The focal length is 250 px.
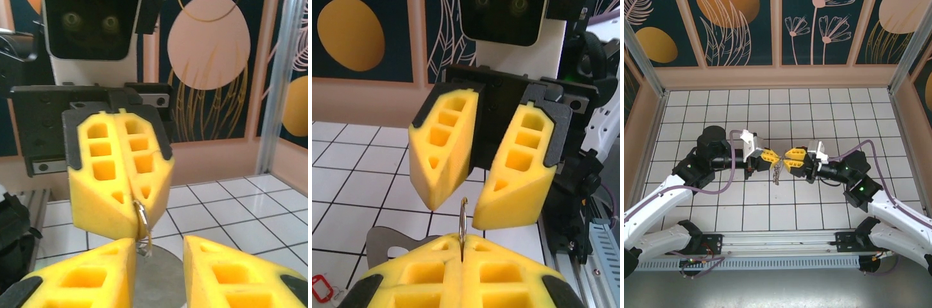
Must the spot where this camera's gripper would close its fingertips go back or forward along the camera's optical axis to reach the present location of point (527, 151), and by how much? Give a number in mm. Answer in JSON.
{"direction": "forward", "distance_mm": 17}

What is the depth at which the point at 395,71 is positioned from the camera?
69.5cm

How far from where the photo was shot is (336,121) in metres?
0.80

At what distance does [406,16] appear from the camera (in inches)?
24.14

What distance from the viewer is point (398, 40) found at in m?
0.65

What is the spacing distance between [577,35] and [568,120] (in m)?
0.14

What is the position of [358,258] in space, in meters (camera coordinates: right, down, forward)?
(-0.174, 0.168, 0.400)

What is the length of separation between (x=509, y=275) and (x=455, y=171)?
0.06m

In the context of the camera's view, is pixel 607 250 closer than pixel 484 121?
No

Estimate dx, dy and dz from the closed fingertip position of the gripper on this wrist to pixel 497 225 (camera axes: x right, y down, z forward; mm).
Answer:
(16, -5, 14)

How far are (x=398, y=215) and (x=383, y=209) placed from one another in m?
0.04

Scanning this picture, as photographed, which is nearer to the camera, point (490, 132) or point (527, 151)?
point (527, 151)

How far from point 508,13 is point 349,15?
0.65 m

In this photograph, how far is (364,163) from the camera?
0.59 meters

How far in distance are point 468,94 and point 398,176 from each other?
0.46 meters

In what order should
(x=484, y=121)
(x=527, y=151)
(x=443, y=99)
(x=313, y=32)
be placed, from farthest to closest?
(x=313, y=32), (x=484, y=121), (x=443, y=99), (x=527, y=151)

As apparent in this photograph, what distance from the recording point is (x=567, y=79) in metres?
0.24

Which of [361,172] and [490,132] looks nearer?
[490,132]

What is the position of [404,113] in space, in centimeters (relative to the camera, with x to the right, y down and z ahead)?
(-18.8, -12.3, 76.3)

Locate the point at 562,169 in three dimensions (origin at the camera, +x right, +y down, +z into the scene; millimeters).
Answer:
(154, 24, 412)

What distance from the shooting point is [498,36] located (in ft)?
0.44

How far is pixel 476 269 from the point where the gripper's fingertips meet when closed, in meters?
0.03

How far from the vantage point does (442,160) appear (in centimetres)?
10.9

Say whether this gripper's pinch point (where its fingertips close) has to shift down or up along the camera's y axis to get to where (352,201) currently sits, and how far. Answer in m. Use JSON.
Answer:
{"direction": "down", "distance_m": 0.059}

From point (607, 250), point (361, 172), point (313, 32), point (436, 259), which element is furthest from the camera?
point (313, 32)

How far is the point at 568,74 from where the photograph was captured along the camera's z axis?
237 mm
